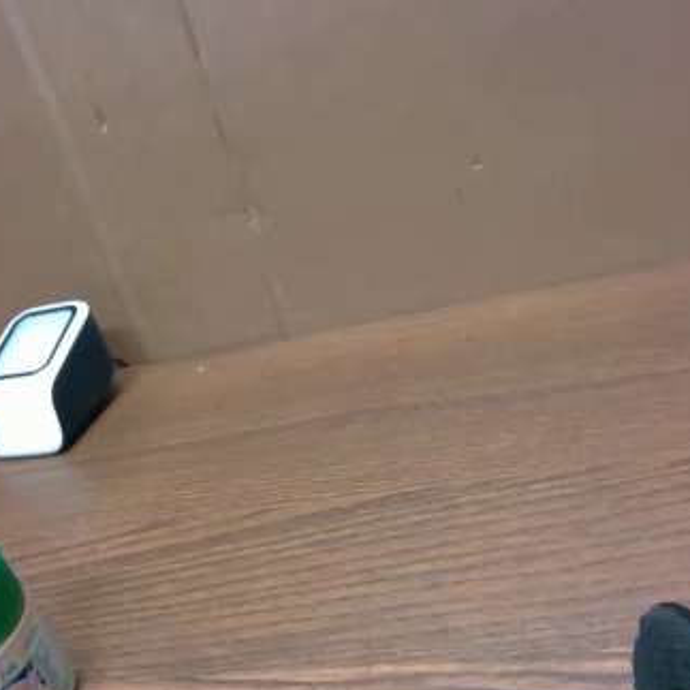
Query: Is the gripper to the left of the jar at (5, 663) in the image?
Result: no
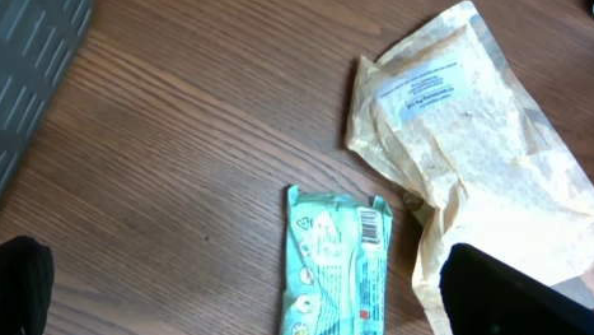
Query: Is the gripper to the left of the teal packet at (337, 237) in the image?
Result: yes
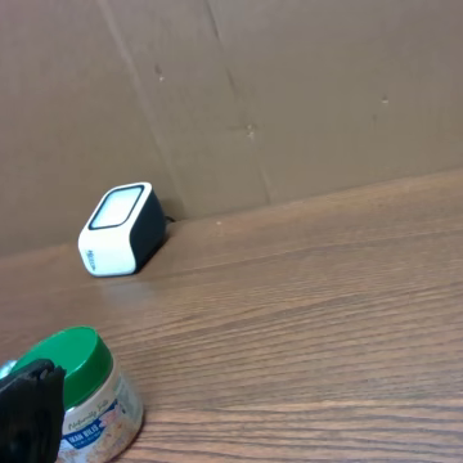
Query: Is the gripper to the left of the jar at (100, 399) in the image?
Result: no
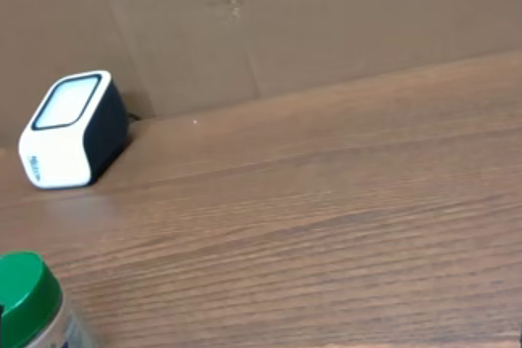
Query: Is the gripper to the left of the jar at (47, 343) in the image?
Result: no
